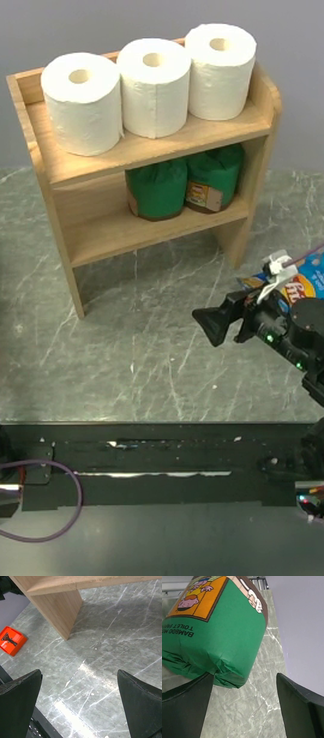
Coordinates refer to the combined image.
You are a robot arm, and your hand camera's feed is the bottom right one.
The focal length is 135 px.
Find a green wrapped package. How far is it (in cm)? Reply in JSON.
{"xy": [212, 638], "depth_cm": 11.5}
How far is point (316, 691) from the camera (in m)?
0.459
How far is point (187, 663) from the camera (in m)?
0.132
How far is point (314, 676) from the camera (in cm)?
44.0
